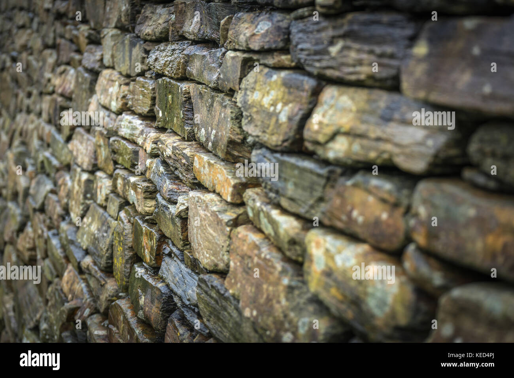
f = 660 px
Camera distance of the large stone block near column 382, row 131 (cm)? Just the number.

116.2

